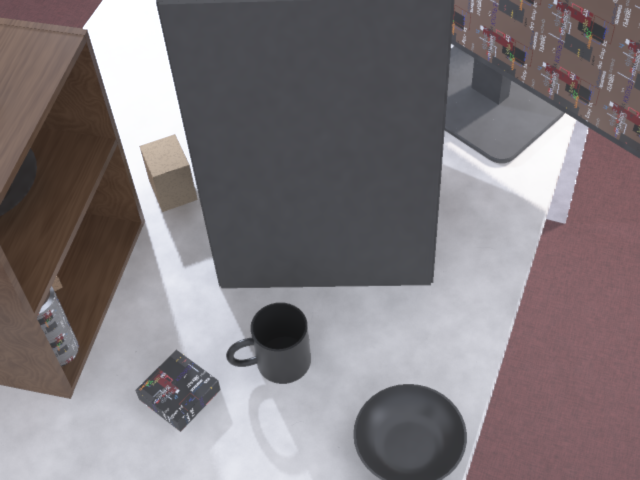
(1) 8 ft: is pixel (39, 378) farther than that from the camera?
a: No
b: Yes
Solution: a
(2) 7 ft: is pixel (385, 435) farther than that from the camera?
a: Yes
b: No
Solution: b
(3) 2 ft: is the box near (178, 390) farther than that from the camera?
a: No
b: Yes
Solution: b
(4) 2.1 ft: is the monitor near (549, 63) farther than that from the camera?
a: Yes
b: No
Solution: a
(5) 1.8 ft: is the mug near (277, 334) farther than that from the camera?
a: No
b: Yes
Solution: b
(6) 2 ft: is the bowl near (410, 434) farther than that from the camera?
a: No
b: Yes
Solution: b
